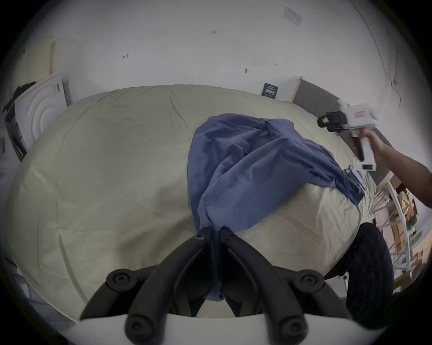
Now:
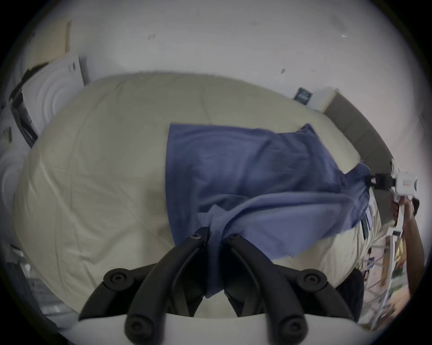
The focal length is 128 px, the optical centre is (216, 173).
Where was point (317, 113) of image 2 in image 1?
[286, 103]
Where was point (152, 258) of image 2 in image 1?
[118, 211]
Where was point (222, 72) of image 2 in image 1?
[190, 81]
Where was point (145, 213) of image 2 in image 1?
[116, 174]
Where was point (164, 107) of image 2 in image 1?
[138, 107]
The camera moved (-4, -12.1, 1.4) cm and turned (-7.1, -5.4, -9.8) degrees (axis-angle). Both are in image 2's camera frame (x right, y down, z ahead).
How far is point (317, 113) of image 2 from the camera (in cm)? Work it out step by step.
Match in image 1: (286, 103)
Lens distortion: too large to triangulate
Depth by eye ≈ 79.3 cm
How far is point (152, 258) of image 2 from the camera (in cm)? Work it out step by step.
Match in image 1: (118, 211)
Lens distortion: too large to triangulate
Depth by eye ≈ 15.5 cm
